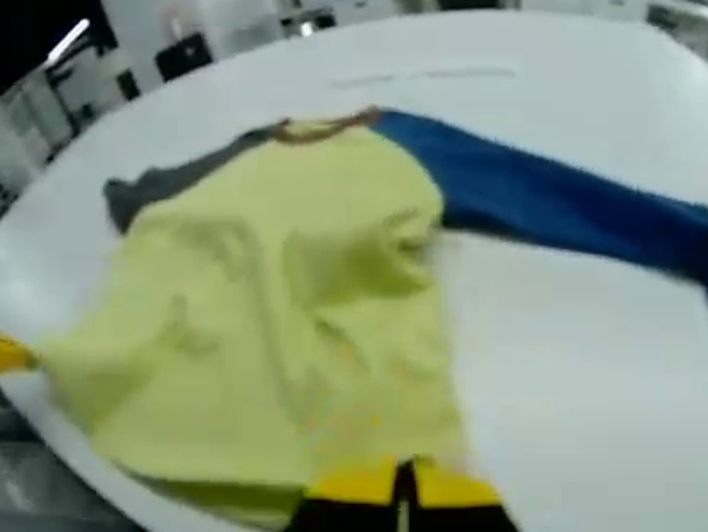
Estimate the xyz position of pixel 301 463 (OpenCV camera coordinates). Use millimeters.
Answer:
(-28, 96, 165)

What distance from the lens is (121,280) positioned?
1.066ft

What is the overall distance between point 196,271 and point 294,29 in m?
3.02

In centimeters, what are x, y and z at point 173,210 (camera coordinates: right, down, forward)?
(-19.9, -6.2, 37.4)

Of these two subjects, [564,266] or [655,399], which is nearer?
[655,399]

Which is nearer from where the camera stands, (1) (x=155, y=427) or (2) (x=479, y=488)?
(2) (x=479, y=488)

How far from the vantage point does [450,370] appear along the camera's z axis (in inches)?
7.01

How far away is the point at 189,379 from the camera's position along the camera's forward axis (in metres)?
0.22

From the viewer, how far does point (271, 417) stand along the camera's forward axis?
18.7 centimetres

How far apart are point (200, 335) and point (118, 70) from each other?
11.817 ft

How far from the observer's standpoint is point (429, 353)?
18.5 centimetres

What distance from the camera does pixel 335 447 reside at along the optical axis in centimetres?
16.6

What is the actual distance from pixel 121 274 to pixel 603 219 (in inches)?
16.67

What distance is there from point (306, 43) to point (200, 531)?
0.93m

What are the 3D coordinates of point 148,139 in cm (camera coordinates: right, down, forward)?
(-42.4, -26.0, 65.0)

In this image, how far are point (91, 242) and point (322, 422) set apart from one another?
0.44 m

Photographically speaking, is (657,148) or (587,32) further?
(587,32)

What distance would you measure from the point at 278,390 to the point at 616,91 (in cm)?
45.9

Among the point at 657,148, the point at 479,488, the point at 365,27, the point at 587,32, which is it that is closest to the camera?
the point at 479,488

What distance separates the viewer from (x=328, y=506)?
8.0 cm

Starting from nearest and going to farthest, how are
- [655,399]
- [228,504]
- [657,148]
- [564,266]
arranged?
[655,399]
[228,504]
[564,266]
[657,148]

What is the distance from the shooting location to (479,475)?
0.460 feet

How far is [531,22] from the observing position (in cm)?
56.1
